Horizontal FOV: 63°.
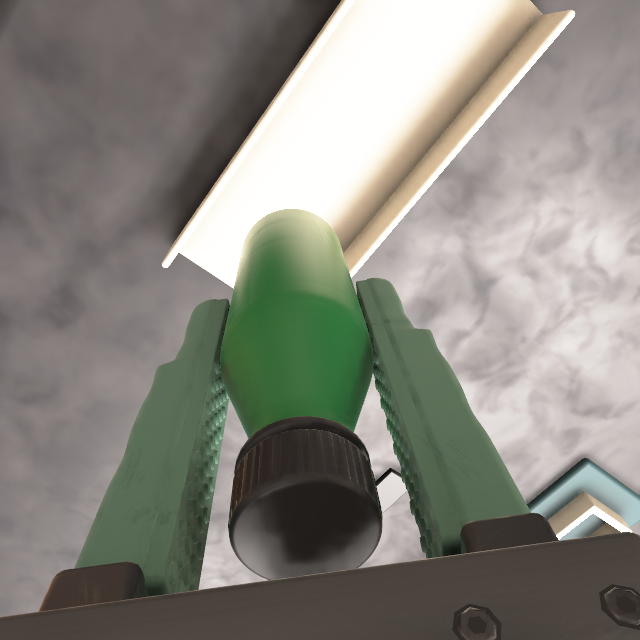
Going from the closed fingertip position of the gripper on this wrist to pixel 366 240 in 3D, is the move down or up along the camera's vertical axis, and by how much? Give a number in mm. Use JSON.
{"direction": "up", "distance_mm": 42}

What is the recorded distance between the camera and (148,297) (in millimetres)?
324

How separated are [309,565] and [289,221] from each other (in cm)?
12.2

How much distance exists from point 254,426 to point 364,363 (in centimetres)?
3.2

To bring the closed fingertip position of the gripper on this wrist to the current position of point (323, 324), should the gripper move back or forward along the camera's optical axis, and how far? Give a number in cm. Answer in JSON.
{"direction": "back", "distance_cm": 4.8}

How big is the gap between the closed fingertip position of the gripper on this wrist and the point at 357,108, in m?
0.161

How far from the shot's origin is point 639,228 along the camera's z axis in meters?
0.326

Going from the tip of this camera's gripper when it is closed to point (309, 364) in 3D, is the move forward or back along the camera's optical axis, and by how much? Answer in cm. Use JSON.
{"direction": "back", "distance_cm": 5.7}

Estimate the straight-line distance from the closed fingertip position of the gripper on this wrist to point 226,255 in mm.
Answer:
157

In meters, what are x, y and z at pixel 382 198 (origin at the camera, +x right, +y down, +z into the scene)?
(0.036, -0.071, 0.303)

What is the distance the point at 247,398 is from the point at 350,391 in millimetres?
22

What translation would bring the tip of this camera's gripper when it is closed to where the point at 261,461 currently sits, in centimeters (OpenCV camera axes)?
(-0.2, 2.6, -8.1)

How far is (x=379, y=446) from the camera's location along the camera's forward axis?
38.9 cm

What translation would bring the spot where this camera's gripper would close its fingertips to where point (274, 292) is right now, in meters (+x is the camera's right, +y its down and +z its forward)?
(-0.003, -0.004, -0.039)

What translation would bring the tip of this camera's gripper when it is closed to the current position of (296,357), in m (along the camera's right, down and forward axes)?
(0.003, 0.010, -0.056)

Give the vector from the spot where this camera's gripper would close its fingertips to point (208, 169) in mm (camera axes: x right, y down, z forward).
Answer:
(-55, -82, 125)

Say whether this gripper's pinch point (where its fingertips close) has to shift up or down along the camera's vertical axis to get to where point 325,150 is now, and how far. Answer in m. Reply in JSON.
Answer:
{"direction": "up", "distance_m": 0.092}

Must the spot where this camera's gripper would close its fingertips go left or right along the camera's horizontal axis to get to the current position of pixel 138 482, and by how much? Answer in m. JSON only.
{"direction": "left", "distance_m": 0.024}

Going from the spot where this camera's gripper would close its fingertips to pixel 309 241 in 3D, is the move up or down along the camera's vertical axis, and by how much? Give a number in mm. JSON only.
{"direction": "up", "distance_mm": 23}

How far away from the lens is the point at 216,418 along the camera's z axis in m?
0.121
